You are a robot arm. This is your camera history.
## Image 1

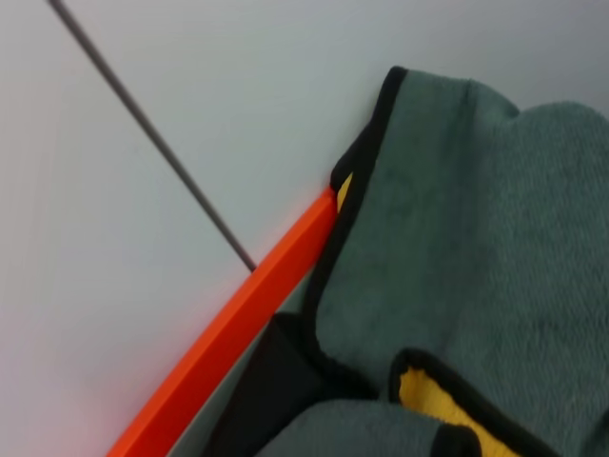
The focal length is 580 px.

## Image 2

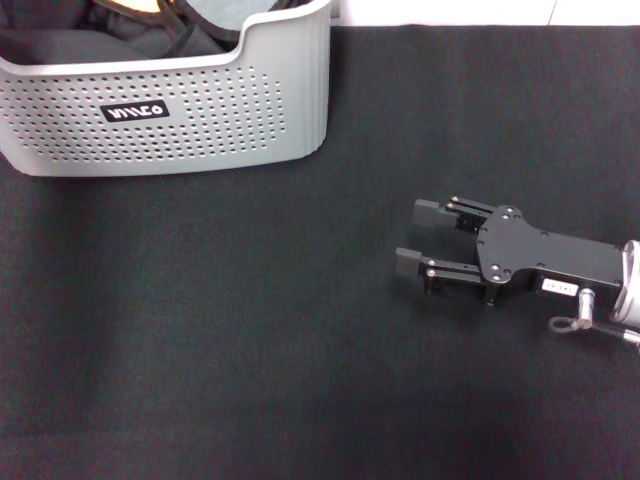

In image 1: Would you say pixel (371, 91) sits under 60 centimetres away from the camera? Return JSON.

{"estimate": true}

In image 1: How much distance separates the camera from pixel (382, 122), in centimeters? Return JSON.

{"estimate_cm": 28.2}

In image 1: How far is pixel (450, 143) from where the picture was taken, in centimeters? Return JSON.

{"estimate_cm": 27.5}

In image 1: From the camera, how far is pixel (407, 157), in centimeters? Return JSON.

{"estimate_cm": 28.1}

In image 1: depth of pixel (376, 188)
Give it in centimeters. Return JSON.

{"estimate_cm": 28.3}

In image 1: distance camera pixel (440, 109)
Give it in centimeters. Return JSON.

{"estimate_cm": 27.9}

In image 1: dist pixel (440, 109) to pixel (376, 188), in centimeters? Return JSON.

{"estimate_cm": 4.8}

